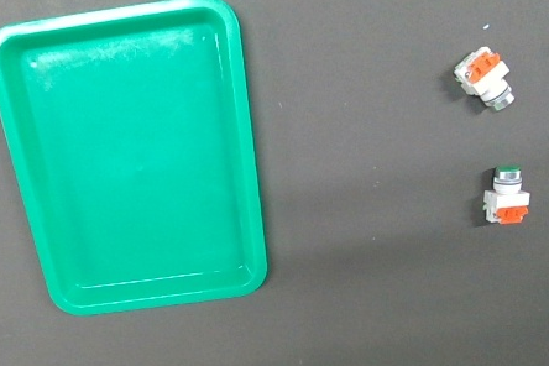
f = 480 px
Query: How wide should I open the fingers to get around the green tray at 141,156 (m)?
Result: Approx. 0.269 metres.
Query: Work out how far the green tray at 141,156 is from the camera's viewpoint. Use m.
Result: Approx. 0.554 metres.
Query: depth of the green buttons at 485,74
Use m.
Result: Approx. 0.495 metres.
